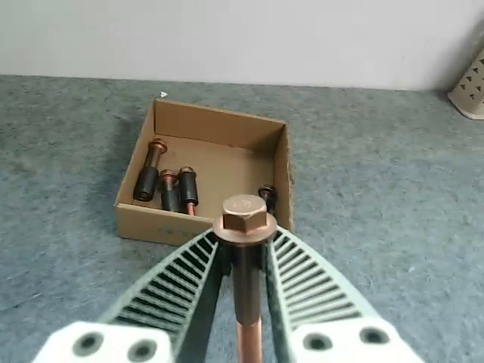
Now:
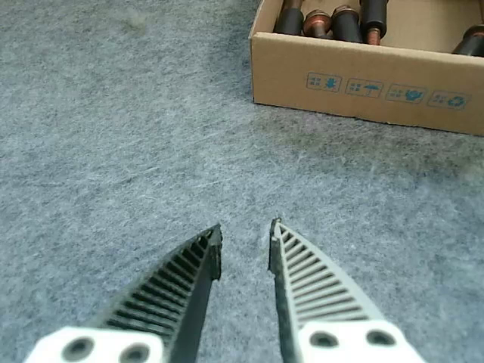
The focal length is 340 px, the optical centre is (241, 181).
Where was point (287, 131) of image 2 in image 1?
[143, 259]
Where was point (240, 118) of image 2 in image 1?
[109, 249]
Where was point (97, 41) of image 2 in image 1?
out of view
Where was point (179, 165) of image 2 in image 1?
[58, 291]
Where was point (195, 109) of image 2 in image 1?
[74, 242]
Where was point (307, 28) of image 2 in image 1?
[161, 180]
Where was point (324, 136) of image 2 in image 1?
hidden
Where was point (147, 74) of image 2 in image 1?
[35, 212]
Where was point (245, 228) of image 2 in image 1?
hidden
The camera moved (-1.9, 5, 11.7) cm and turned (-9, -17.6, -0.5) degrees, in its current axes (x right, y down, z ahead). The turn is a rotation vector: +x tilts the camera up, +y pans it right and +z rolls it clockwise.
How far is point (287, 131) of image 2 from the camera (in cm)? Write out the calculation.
In image 1: (143, 259)
Lens distortion: small
With the camera's turn undone = (143, 259) rotated by (9, 17.6, 0.5) degrees = (251, 202)
Parallax in y = 202 − 131 = 71 px
Pixels from centre = 202 − 181 = 21 px
Depth = (focal length × move down − pixels from centre × move ahead) ÷ parallax = (340 × 5 − 21 × 11.7) ÷ 71 = (1700 − 245.7) ÷ 71 = 1454.3 ÷ 71 = 20.5 cm
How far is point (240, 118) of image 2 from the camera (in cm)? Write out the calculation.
In image 1: (109, 249)
Lens distortion: small
With the camera's turn undone = (109, 249) rotated by (9, 17.6, 0.5) degrees = (221, 191)
Parallax in y = 191 − 118 = 73 px
Pixels from centre = 191 − 181 = 10 px
Depth = (focal length × move down − pixels from centre × move ahead) ÷ parallax = (340 × 5 − 10 × 11.7) ÷ 73 = (1700 − 117) ÷ 73 = 1583 ÷ 73 = 21.7 cm
